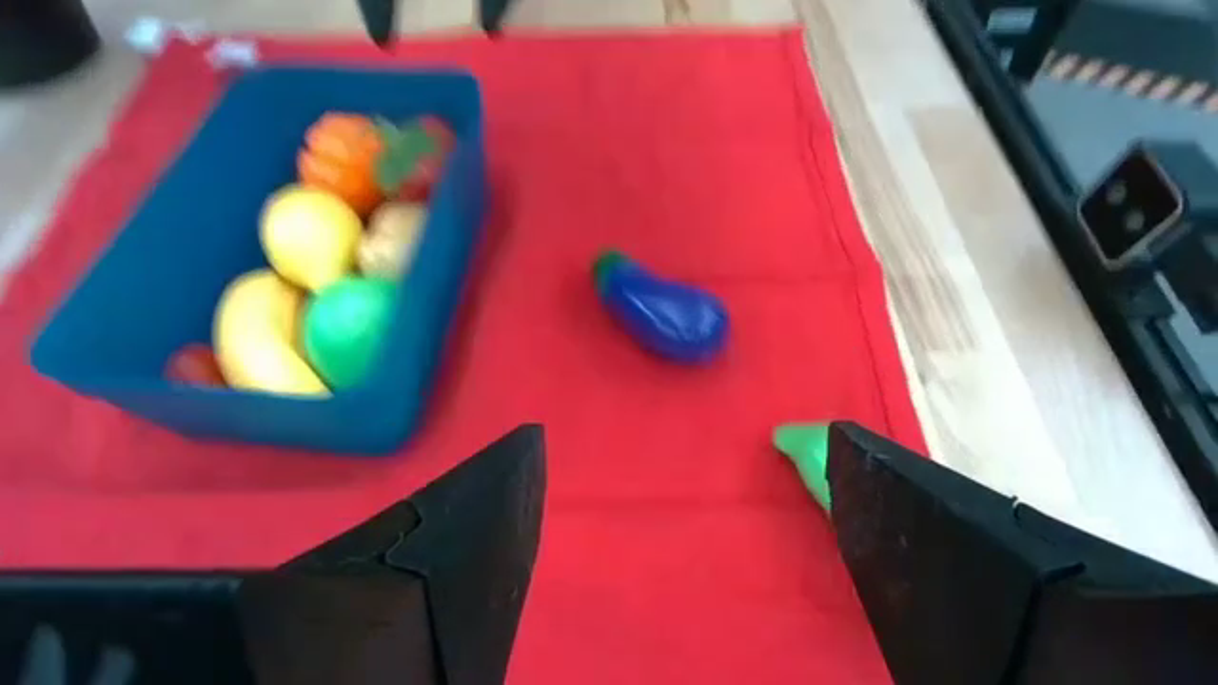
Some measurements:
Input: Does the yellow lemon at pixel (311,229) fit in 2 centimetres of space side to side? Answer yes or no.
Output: no
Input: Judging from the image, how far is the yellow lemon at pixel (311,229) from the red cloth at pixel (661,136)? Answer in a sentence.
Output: It comes to 20.2 centimetres.
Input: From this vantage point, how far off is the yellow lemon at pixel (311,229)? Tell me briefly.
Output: About 26.8 centimetres.
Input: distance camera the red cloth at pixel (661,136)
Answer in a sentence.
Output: The camera is 36.6 centimetres from the red cloth at pixel (661,136).
